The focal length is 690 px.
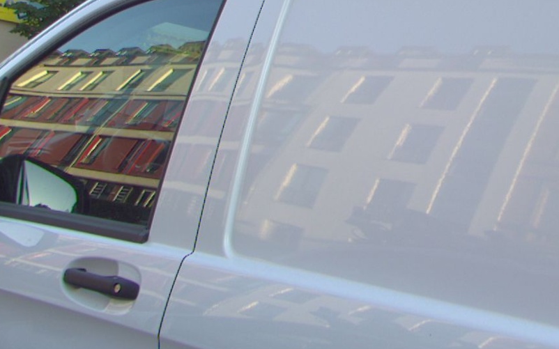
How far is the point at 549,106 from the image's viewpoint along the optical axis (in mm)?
1083

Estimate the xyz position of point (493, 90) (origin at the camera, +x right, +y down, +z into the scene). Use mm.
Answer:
(368, -138, 1142)

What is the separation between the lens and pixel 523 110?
3.59ft

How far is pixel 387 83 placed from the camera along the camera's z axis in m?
1.28

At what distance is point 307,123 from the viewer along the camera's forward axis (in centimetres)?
150

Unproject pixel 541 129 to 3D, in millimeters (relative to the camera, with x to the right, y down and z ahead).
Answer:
(423, -69, 1062)

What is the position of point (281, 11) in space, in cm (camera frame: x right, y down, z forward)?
(1, -35, 152)

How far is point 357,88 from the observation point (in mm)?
1307

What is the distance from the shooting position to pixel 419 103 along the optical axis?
48.8 inches

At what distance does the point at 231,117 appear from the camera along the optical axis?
1.64 m

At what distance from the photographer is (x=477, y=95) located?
1.14m

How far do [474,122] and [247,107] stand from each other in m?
0.56

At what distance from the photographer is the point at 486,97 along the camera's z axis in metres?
1.14
